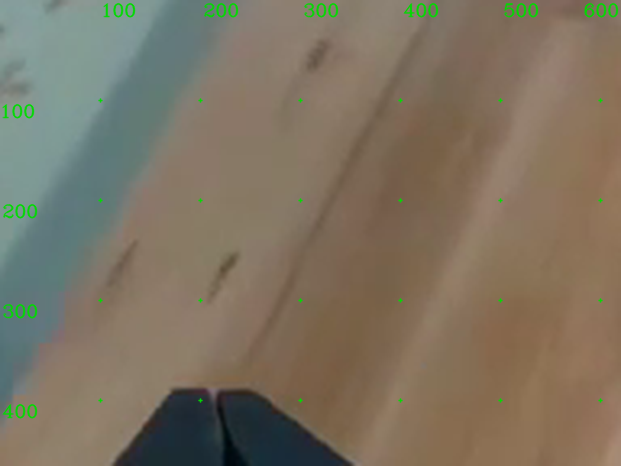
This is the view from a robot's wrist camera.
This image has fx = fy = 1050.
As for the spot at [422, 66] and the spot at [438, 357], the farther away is the spot at [422, 66].
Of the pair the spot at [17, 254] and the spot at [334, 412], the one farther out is the spot at [334, 412].
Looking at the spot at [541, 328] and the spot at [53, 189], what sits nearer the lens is the spot at [53, 189].
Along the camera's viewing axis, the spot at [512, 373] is 23.7 centimetres out.
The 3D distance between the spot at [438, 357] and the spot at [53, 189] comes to 16.1 centimetres.
